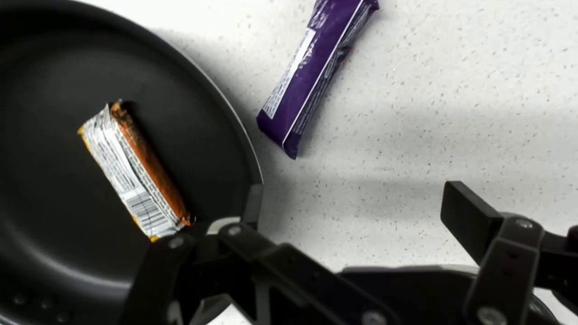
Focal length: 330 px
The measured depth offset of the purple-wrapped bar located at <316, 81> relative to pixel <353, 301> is 16.3 cm.
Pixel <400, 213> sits 30.9 cm from the camera.
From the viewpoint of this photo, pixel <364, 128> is 28.2 cm away.
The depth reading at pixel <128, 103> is 27.3 cm.
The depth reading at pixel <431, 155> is 29.0 cm.
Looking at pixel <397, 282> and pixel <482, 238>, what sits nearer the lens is pixel <397, 282>.
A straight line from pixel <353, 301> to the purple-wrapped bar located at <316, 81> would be 18.5 cm long.
